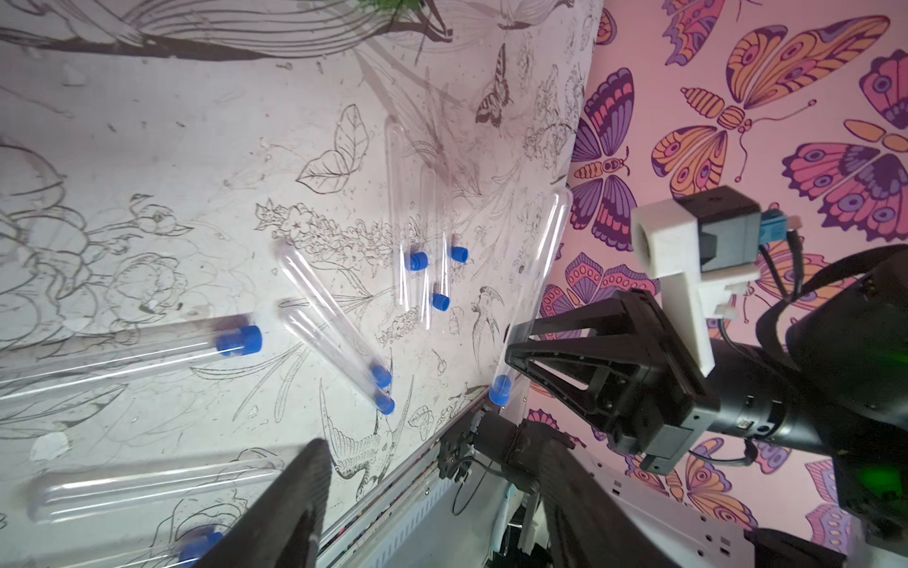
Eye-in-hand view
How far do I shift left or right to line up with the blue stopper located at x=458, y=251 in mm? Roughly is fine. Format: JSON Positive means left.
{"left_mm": -22}
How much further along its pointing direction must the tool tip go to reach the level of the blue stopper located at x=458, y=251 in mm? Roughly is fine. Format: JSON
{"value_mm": 262}
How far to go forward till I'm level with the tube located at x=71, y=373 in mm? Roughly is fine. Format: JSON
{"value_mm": 42}
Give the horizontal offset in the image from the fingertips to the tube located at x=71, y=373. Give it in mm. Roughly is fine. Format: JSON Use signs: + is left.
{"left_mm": 159}
